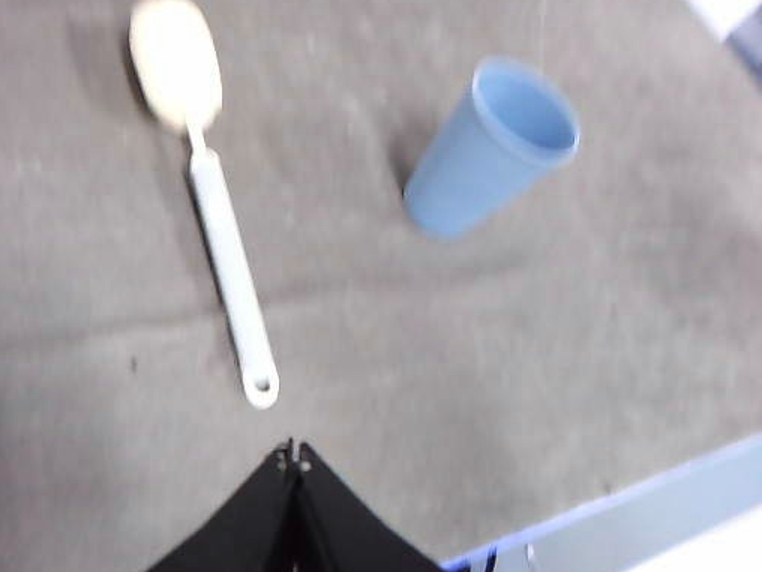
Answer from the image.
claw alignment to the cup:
Right by 12.0 cm; up by 1.6 cm.
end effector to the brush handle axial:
24.6 cm.
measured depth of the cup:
43.9 cm.
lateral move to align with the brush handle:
Left by 2.6 cm.
